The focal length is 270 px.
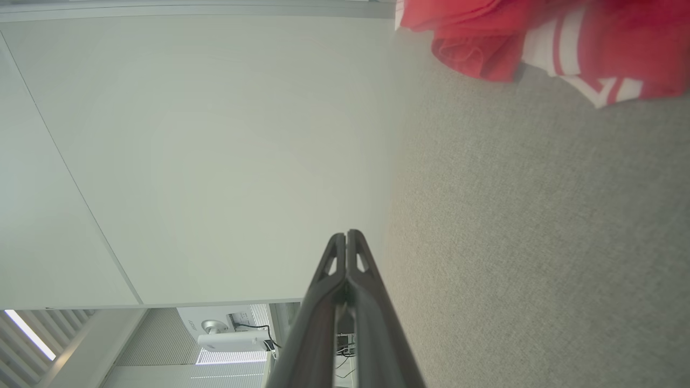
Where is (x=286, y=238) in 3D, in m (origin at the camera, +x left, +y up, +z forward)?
(0.209, -0.081, 0.961)

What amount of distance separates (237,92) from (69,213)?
688mm

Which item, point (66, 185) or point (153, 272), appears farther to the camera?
point (153, 272)

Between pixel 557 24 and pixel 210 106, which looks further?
pixel 210 106

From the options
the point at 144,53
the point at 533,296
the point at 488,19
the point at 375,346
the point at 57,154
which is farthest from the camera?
the point at 57,154

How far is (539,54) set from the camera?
0.139 metres

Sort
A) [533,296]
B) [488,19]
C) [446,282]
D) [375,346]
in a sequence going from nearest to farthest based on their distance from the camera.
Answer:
[375,346] → [488,19] → [533,296] → [446,282]

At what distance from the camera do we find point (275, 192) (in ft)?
2.833

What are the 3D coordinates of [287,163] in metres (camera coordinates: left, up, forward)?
(0.176, 0.164, 0.816)

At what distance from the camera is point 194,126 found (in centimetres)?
73.7

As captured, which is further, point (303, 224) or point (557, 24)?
point (303, 224)

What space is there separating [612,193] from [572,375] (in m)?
0.105

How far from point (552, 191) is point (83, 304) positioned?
1.464 metres

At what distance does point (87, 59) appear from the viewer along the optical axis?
0.625 metres

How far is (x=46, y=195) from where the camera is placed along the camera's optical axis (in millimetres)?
783

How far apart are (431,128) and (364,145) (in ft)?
1.739

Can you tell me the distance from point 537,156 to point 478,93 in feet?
0.259

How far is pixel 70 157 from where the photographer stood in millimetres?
738

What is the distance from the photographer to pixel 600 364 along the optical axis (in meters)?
0.130

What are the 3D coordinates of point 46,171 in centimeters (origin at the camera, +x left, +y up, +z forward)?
(88.3, 13.5, 74.9)

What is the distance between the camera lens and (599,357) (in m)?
0.130

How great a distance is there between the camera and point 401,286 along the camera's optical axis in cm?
40.2

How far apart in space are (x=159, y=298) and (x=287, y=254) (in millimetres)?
558
